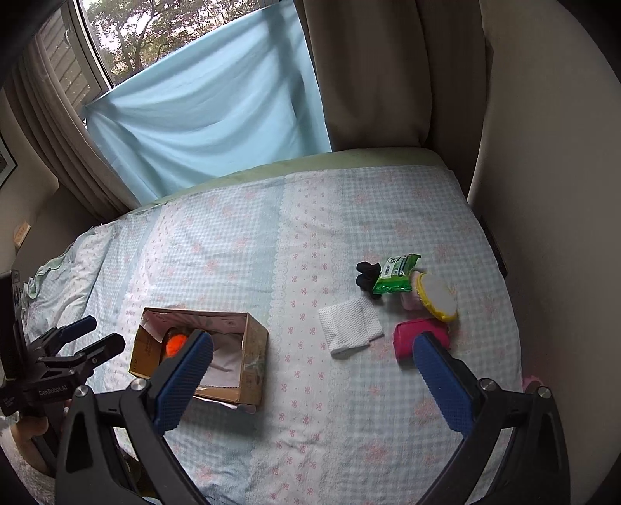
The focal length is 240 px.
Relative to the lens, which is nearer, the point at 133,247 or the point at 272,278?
the point at 272,278

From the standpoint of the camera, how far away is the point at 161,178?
3.719 feet

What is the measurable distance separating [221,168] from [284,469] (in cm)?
125.3

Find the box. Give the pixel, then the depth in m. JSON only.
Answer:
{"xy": [254, 357], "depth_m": 0.416}

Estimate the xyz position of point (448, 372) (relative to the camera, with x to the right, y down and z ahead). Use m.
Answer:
(0.055, 0.043, 0.078)

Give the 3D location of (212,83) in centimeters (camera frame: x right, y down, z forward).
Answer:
(-41.8, -76.6, 72.0)

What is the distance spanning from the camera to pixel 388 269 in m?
0.449

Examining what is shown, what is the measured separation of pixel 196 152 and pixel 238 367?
41.45 inches

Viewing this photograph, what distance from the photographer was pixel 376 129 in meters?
0.712

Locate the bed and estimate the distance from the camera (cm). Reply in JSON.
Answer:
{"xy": [233, 253], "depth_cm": 64.4}

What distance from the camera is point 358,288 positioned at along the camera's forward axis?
504 mm

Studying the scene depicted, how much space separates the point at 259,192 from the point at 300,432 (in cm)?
69.2

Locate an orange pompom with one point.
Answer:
[177, 344]

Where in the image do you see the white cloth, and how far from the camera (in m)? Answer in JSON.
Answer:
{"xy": [351, 326], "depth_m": 0.453}

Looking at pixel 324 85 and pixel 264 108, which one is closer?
pixel 324 85

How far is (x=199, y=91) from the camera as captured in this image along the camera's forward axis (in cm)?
74.1

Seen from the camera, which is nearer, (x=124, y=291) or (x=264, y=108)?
(x=124, y=291)

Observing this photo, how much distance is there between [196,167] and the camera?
1.089m

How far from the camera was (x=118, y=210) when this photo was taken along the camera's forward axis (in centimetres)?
106.6

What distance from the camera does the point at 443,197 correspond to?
56.9cm

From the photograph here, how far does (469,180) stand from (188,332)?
3.545ft
